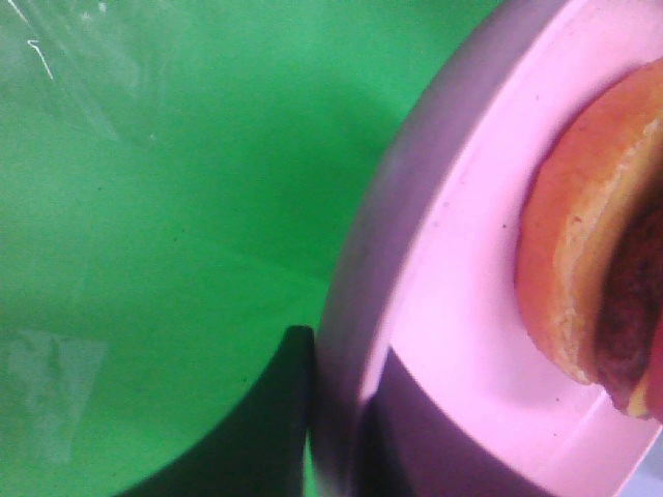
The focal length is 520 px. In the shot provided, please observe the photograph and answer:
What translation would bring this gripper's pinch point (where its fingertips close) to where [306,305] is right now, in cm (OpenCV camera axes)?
(-1.5, 1.2, 17.3)

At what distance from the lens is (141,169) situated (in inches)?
8.40

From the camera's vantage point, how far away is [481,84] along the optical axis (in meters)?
0.09

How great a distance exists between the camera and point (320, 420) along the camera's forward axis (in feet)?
0.31

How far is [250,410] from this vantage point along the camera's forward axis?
8.0 cm

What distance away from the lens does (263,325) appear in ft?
0.92

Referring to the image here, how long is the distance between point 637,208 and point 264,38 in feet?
0.54

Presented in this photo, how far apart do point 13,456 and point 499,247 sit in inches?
8.30

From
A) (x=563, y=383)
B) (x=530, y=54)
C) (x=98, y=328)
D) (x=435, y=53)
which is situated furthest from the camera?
(x=435, y=53)

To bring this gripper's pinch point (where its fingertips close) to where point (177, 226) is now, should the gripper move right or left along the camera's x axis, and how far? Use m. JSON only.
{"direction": "left", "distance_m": 0.069}

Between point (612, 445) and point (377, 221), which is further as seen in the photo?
point (612, 445)

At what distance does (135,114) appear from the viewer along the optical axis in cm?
20.6

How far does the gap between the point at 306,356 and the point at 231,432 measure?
28mm

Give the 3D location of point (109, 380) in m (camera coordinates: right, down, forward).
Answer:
(-0.099, 0.067, 0.232)

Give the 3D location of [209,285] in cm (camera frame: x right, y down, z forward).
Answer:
(-5.9, 2.7, 25.0)

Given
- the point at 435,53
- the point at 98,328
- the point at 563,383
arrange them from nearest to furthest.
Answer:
1. the point at 563,383
2. the point at 98,328
3. the point at 435,53

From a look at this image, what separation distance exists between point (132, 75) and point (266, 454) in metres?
0.17

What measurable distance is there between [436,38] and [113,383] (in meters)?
0.24

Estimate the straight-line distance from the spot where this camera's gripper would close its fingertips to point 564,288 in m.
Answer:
0.06

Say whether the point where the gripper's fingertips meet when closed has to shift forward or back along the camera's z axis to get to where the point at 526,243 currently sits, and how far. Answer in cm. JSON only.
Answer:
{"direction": "forward", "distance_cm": 2.5}

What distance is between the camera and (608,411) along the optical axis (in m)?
0.20

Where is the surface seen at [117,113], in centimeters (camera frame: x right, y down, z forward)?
(-8.3, -4.5, 20.2)

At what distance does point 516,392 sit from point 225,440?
0.12 metres

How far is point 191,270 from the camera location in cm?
24.1

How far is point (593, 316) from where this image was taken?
141 millimetres

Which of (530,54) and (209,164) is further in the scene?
(209,164)

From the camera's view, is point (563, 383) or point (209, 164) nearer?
point (563, 383)
